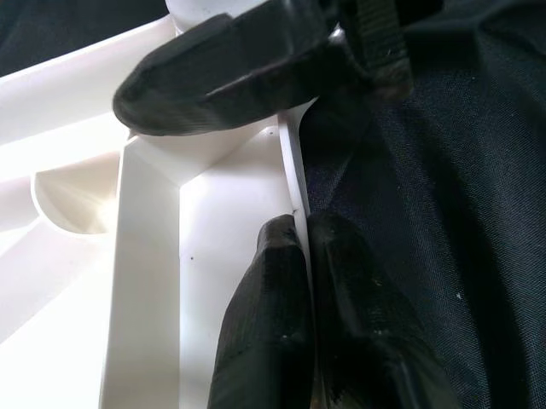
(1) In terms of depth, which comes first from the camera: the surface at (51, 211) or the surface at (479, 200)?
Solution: the surface at (479, 200)
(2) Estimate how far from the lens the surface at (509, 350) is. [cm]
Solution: about 9.2 centimeters
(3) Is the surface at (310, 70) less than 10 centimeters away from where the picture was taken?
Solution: yes
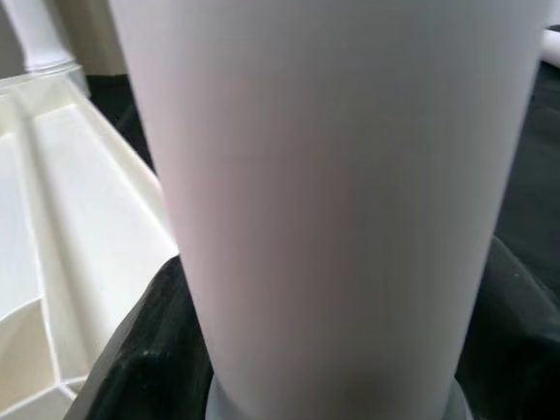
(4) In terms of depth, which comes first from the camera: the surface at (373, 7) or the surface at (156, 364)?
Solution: the surface at (373, 7)
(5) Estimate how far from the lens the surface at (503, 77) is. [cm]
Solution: about 4.1 centimeters
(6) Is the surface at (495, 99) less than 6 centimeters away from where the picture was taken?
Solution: yes
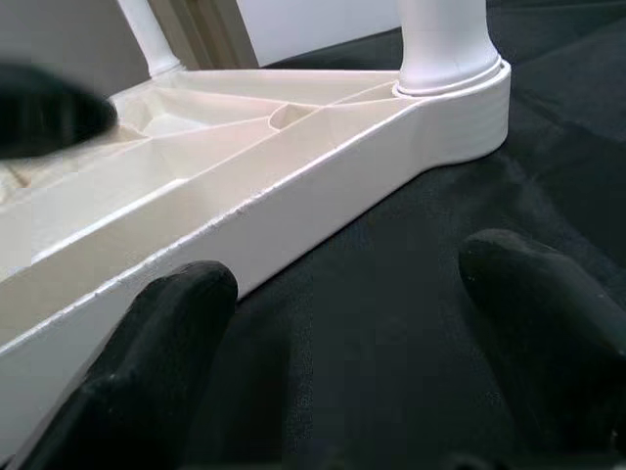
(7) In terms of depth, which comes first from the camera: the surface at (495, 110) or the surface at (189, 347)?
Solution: the surface at (189, 347)
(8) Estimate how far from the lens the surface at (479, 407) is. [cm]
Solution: about 9.6 centimeters
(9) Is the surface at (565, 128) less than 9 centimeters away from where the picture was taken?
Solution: no
